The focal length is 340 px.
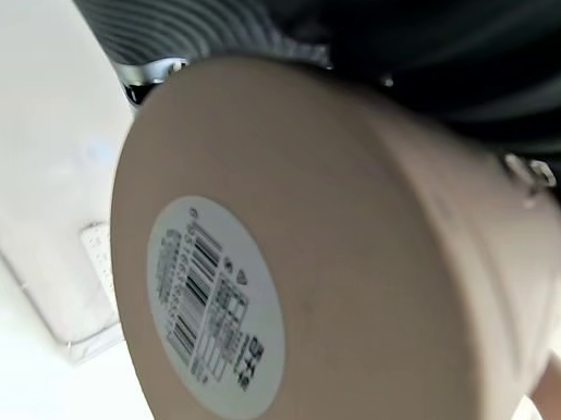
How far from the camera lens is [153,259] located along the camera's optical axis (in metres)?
0.08

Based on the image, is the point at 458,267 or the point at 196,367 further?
the point at 196,367

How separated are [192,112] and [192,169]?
10 millimetres

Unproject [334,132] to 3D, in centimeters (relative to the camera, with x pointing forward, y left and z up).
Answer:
(4.9, -0.8, 1.1)

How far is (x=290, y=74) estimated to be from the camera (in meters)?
0.05

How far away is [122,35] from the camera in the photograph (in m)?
0.07

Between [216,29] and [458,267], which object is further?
[216,29]

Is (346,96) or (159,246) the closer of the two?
(346,96)

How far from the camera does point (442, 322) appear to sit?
4.4cm

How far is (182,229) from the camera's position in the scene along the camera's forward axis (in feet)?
0.23

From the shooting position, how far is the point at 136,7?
68 mm

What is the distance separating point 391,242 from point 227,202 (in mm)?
31

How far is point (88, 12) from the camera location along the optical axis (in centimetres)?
7.4

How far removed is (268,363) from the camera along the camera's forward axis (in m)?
0.06

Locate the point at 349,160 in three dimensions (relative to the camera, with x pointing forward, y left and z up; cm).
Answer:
(4.8, -1.0, 0.7)

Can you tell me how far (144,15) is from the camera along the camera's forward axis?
0.07 m

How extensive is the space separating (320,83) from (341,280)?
1.15 inches

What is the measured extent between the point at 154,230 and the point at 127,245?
0.01 metres

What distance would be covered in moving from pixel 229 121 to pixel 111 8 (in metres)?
0.04

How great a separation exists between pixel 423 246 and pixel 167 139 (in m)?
0.05

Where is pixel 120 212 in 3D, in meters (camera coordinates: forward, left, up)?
(0.083, 0.039, -0.001)
